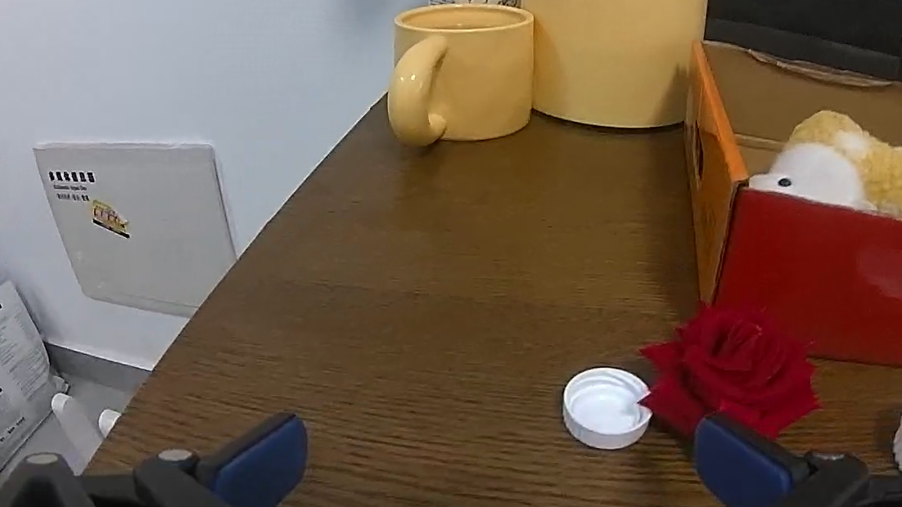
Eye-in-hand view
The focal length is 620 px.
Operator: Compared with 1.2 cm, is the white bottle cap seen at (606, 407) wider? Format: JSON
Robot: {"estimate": true}
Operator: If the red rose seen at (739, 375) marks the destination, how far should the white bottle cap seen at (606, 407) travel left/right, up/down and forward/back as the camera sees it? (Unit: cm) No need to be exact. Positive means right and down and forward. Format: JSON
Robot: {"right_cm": 4, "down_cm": -1, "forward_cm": -2}
